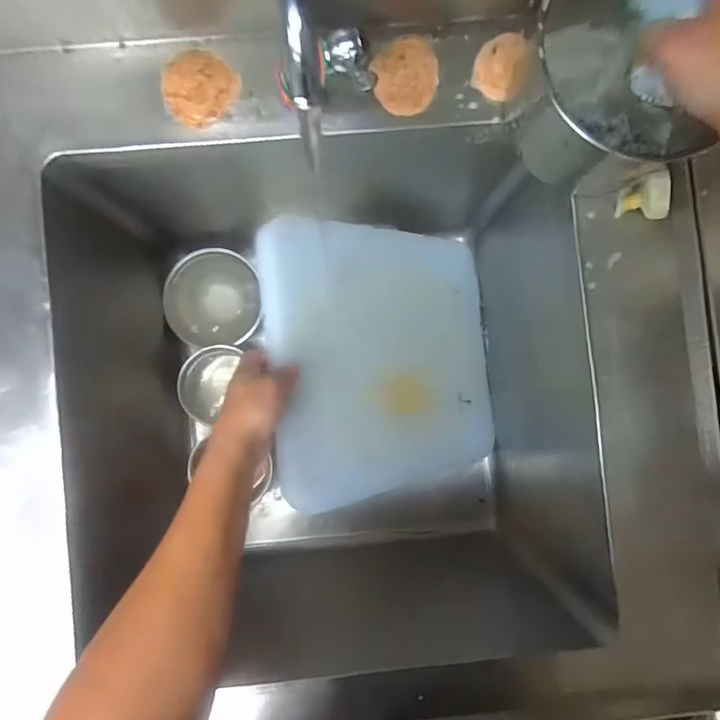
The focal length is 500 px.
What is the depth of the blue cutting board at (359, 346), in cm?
67.8
